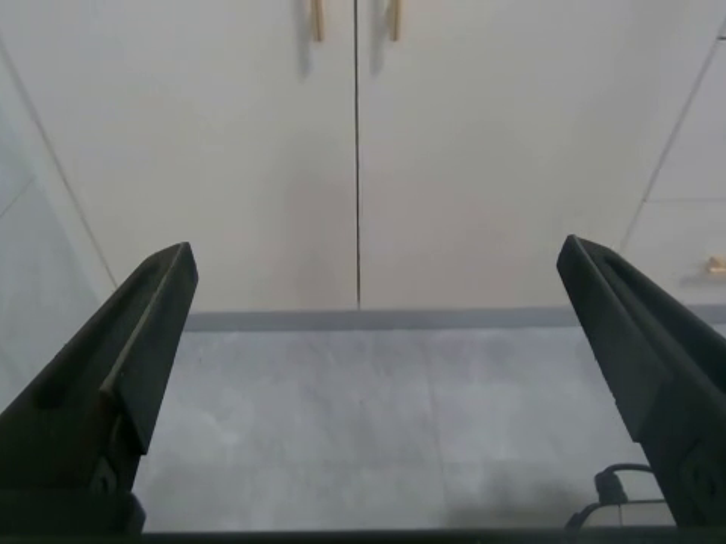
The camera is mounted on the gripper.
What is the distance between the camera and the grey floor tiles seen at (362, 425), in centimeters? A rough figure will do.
The grey floor tiles seen at (362, 425) sits about 86 centimeters away.

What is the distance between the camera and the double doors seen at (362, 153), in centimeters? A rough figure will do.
The double doors seen at (362, 153) sits about 66 centimeters away.

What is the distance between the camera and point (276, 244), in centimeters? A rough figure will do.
Point (276, 244) sits about 77 centimeters away.

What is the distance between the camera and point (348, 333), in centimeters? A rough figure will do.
Point (348, 333) sits about 100 centimeters away.

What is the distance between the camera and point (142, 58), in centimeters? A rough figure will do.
Point (142, 58) sits about 56 centimeters away.

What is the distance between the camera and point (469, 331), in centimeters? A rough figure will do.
Point (469, 331) sits about 100 centimeters away.

